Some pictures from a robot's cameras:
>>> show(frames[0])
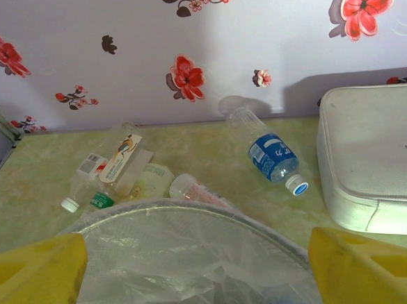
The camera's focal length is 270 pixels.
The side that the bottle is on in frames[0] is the right.
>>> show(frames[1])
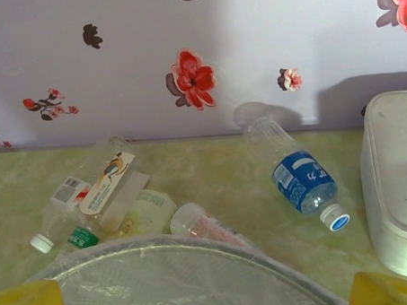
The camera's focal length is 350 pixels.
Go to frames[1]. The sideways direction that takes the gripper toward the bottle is right.
